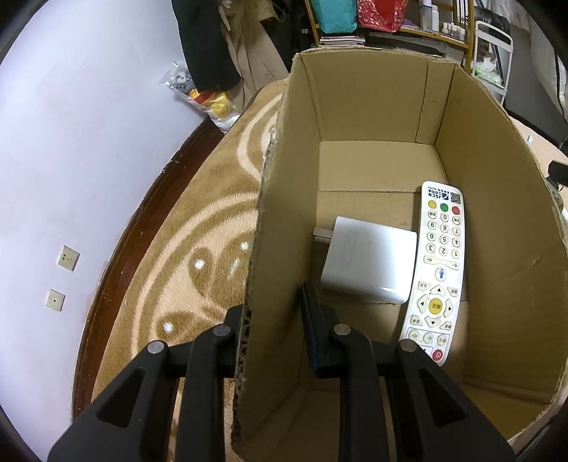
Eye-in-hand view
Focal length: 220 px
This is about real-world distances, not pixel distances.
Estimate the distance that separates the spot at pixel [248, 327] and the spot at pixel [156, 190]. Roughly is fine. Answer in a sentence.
The 3D distance between the spot at pixel [248, 327] and the spot at pixel [156, 190] comes to 1045 mm.

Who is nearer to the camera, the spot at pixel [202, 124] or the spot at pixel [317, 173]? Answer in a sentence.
In this photo, of the spot at pixel [202, 124] and the spot at pixel [317, 173], the one closer to the camera is the spot at pixel [317, 173].

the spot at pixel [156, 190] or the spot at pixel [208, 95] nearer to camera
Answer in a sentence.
Weighing the spot at pixel [156, 190] against the spot at pixel [208, 95] for camera distance, the nearer is the spot at pixel [208, 95].

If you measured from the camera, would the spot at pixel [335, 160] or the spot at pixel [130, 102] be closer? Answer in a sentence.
In the comparison between the spot at pixel [335, 160] and the spot at pixel [130, 102], the closer to the camera is the spot at pixel [335, 160].

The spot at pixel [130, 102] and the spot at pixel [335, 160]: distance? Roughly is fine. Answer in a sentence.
The straight-line distance between the spot at pixel [130, 102] and the spot at pixel [335, 160] is 919 mm.

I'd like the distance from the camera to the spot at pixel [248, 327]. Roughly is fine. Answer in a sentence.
The distance from the camera to the spot at pixel [248, 327] is 64 mm.

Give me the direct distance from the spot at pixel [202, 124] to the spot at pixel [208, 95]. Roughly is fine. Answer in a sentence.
Measured in 3D, the distance from the spot at pixel [202, 124] to the spot at pixel [208, 95] is 255 mm.

